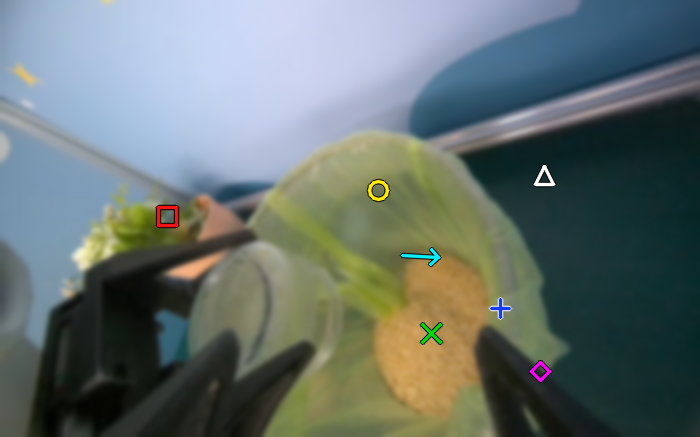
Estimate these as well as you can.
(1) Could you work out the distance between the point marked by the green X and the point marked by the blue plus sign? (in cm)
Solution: 26.2 centimetres
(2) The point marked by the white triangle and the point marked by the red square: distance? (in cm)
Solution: 89.1 centimetres
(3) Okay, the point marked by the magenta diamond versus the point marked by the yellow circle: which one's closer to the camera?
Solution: the point marked by the magenta diamond
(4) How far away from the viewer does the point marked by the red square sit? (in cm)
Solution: 69.7 centimetres
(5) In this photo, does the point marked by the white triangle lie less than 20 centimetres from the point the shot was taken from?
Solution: no
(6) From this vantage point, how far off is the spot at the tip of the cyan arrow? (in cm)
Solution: 39.2 centimetres
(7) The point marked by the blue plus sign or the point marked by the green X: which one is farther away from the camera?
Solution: the point marked by the green X
